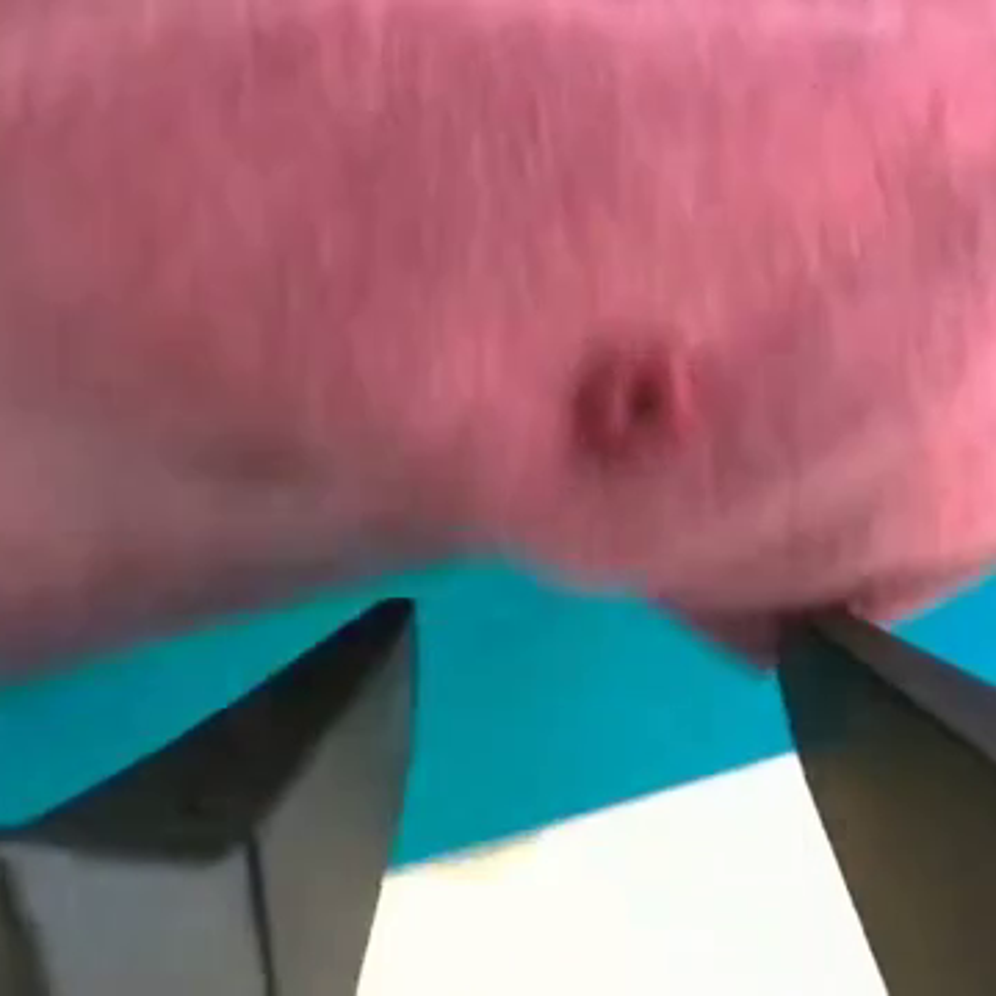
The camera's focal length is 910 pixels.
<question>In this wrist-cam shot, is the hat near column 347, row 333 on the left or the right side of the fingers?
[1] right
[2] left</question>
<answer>2</answer>
